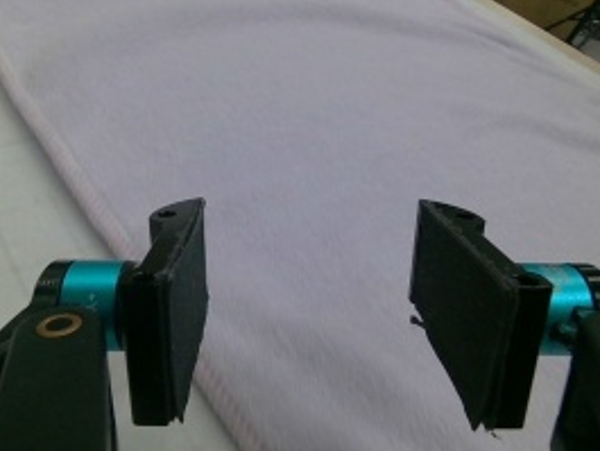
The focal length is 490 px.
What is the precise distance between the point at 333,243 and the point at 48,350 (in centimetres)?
13.5

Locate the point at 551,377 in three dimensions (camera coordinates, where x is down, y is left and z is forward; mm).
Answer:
(52, -85, 175)

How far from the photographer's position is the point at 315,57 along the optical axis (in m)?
0.288

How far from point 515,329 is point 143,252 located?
0.117 metres

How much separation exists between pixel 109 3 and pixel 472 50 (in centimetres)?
25.5

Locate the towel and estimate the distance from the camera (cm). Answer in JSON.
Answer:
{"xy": [327, 114], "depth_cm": 24.9}

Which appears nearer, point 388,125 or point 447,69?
point 388,125

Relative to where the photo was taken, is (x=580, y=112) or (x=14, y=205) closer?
(x=14, y=205)

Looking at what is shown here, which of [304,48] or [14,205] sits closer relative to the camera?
[14,205]

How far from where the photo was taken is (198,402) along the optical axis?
0.130m

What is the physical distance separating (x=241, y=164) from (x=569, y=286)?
144mm

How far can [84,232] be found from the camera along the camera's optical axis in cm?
15.5

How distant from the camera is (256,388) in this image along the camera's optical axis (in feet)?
0.452

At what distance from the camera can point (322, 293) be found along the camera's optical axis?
0.552ft

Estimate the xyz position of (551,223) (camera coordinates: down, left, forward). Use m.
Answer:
(-0.001, -0.118, 0.241)

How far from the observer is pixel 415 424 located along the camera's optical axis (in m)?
0.146

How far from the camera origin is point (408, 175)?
0.764ft

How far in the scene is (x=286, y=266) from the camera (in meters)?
0.172
